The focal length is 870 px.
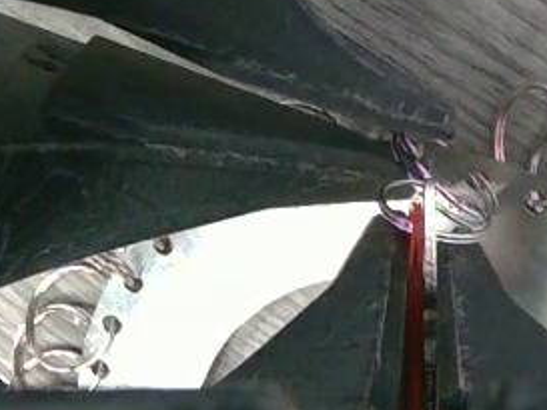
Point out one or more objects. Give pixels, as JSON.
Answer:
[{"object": "flat red-headed key", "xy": [415, 355]}]

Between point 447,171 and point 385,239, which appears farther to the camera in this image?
point 447,171

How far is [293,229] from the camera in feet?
0.557

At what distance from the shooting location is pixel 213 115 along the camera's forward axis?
0.368 feet

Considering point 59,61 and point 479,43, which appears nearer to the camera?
point 59,61

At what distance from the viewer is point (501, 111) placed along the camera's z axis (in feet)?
0.526

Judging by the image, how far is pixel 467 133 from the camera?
6.45 inches

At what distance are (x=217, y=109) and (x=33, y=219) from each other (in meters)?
0.030

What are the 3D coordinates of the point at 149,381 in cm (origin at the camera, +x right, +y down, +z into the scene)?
(-2.5, 3.7, 19.5)

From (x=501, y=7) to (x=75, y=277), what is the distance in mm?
104

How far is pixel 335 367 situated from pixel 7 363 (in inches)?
5.70

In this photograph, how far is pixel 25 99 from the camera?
94 millimetres

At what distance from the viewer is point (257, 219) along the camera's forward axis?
6.74 inches

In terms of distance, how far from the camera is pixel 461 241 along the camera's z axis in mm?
129

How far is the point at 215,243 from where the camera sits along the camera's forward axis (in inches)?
6.91

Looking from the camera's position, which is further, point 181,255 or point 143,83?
point 181,255

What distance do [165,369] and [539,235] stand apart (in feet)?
0.273

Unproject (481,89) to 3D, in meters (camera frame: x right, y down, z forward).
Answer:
(0.040, -0.022, 0.161)
